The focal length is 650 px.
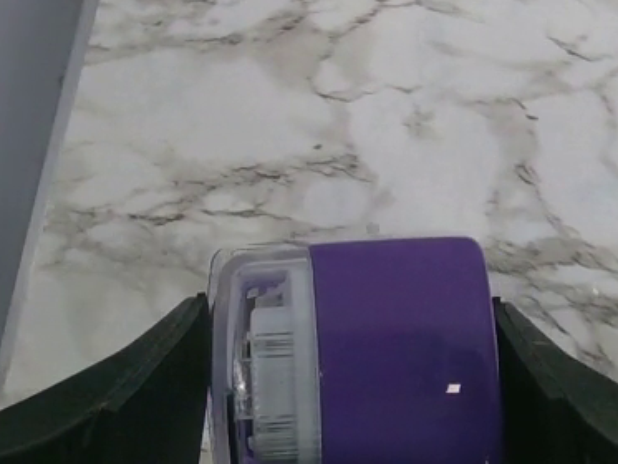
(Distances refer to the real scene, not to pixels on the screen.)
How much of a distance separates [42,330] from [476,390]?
30.4 centimetres

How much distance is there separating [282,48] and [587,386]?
11.70 inches

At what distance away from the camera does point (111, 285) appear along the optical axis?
14.05 inches

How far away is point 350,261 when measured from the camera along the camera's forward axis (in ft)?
0.40

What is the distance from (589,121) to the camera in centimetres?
31.7

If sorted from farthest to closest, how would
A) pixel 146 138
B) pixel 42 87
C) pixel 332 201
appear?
pixel 42 87 → pixel 146 138 → pixel 332 201

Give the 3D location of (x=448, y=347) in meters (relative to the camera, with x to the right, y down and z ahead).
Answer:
(0.024, 0.020, 0.112)

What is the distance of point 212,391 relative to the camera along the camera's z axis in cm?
12.0

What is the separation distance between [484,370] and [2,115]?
34.7 centimetres

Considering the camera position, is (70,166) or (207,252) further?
(70,166)

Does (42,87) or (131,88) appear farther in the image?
(42,87)

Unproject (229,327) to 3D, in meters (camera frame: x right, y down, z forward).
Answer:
(-0.014, 0.017, 0.121)

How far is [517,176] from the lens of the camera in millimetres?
321

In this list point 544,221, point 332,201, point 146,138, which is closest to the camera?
point 544,221

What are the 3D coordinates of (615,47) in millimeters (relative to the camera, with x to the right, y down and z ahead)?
(158, -96, 319)

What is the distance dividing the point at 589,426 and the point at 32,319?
1.116 ft

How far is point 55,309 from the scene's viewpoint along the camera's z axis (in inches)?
14.24

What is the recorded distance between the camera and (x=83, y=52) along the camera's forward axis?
389mm

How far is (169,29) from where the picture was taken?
0.37 metres

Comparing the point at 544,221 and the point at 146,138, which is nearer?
the point at 544,221

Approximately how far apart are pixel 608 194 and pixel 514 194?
4.7cm

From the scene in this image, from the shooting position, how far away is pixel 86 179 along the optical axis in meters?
0.37

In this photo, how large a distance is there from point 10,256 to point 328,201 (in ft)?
0.62
